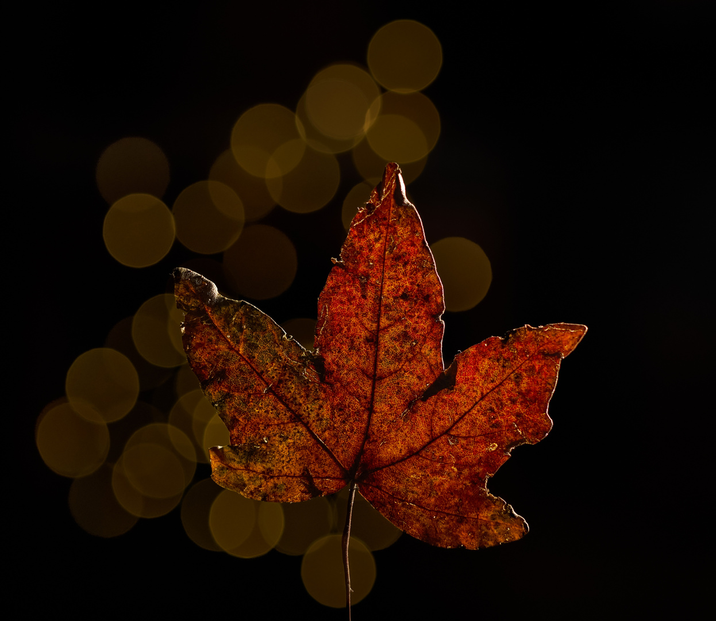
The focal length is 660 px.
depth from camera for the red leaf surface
152 millimetres
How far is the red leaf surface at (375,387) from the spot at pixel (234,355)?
33 millimetres
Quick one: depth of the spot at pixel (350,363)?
151 millimetres
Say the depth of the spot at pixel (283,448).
154 millimetres
